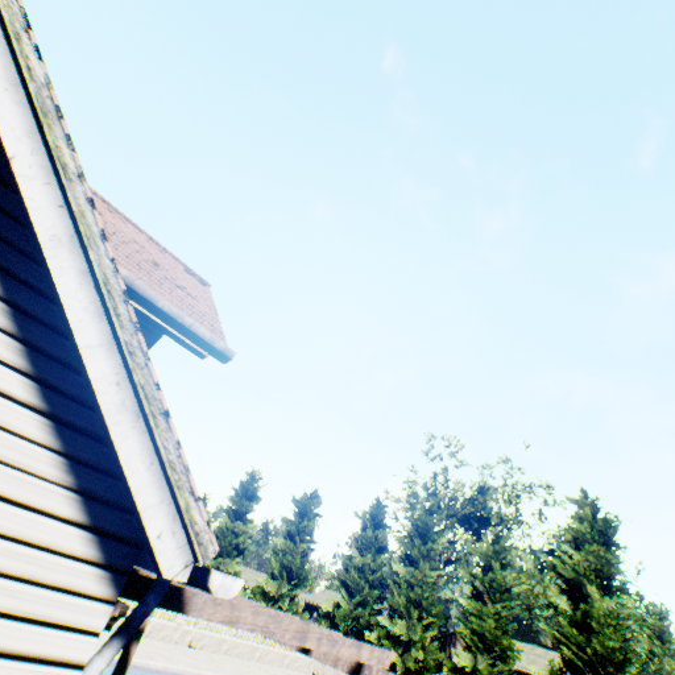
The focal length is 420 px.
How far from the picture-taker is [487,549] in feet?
89.4

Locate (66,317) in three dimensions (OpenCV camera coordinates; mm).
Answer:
(-1581, -122, 2443)

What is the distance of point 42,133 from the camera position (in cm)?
245

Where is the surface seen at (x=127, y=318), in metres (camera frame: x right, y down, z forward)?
(-1.30, -0.12, 2.59)

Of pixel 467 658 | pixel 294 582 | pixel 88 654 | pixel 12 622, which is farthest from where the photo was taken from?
pixel 294 582

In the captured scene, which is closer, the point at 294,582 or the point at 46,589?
the point at 46,589

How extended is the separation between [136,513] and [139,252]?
3.49 m

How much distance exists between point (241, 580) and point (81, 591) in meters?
0.96

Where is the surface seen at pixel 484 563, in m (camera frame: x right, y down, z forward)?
(9.41, 14.48, 27.56)

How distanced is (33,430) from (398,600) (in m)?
31.4

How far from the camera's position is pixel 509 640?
24.3 metres

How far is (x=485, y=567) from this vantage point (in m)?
27.4

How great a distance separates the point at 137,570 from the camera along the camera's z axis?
3753 millimetres

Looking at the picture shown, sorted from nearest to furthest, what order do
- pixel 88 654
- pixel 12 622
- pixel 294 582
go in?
pixel 12 622, pixel 88 654, pixel 294 582

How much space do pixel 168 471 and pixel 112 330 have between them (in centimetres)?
94

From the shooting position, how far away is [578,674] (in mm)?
22261

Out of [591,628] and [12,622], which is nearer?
[12,622]

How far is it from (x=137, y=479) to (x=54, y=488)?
523 millimetres

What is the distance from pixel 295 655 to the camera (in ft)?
88.8

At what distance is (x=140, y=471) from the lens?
2582 millimetres

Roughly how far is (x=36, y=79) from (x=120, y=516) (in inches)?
108

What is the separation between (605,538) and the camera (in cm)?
2487

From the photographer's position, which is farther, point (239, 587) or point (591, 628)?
point (591, 628)
